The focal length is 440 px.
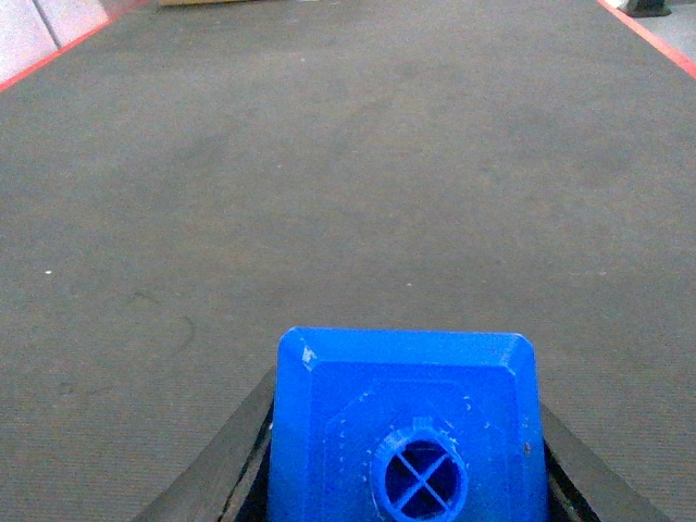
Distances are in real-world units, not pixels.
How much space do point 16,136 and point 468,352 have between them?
34.55 inches

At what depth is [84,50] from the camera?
103.7cm

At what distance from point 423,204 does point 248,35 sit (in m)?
0.789

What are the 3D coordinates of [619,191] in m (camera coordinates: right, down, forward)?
(0.280, -0.085, 0.466)

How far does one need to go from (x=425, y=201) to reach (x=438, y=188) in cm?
2.9

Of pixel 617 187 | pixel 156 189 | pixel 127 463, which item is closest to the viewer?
pixel 127 463

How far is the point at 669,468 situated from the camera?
0.852 ft

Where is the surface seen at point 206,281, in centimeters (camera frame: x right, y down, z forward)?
(-14.3, 0.9, 41.6)

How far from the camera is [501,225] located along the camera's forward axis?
44.2 centimetres

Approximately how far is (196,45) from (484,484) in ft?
3.771

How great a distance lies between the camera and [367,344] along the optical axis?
0.240 feet

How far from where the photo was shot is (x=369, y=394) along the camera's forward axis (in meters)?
0.069

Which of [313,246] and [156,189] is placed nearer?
[313,246]

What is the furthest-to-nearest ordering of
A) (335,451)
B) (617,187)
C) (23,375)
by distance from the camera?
(617,187)
(23,375)
(335,451)

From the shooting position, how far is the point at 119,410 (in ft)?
1.056

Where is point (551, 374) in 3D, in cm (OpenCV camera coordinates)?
(13.9, 7.4, 31.3)

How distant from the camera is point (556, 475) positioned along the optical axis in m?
0.068

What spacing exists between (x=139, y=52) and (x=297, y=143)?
2.132 ft

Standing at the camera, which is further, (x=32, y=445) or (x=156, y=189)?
(x=156, y=189)

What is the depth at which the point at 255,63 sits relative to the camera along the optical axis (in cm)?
86.7

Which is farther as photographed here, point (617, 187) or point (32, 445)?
point (617, 187)

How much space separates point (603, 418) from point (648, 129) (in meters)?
0.442

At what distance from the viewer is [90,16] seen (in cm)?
119.9
